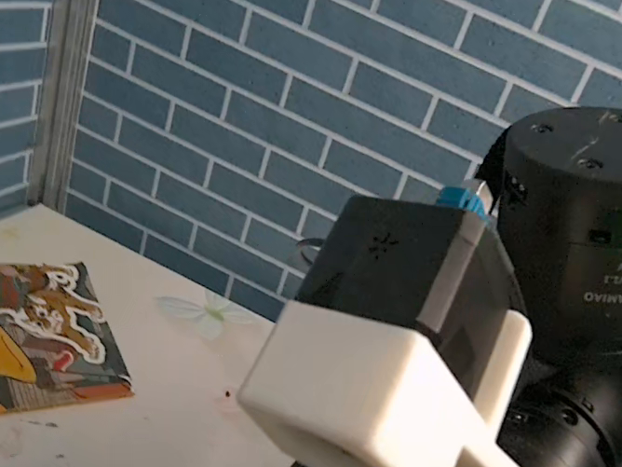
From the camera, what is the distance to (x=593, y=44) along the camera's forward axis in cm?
59.2

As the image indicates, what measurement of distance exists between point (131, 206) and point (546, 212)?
69.8cm

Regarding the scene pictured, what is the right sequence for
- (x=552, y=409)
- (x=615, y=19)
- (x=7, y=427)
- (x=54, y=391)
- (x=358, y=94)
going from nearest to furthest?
(x=552, y=409), (x=7, y=427), (x=54, y=391), (x=615, y=19), (x=358, y=94)

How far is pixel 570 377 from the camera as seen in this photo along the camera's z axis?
187 millimetres

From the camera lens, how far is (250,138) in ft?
2.395

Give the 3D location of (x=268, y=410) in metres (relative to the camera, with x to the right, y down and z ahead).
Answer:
(-0.007, 0.027, 0.100)

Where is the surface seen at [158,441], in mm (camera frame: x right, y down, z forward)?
(-125, 163, 524)

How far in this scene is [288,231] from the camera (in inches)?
29.46

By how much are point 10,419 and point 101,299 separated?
18.6 centimetres

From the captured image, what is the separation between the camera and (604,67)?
0.596 metres

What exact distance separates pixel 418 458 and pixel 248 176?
662 mm

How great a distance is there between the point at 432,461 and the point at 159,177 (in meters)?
0.717

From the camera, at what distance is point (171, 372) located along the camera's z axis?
0.605 metres

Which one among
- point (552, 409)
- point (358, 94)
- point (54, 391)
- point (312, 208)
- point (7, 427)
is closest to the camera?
point (552, 409)

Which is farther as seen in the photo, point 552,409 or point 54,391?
point 54,391

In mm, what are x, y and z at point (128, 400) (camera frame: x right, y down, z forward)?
(-157, 138, 551)

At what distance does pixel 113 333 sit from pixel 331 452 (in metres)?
0.565

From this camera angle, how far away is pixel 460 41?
629mm

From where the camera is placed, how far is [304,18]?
2.206ft

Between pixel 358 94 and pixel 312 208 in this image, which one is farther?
pixel 312 208

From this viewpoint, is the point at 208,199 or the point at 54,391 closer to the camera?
the point at 54,391

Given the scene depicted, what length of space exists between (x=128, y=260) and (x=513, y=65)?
1.543ft

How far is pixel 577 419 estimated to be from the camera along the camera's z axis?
179 millimetres
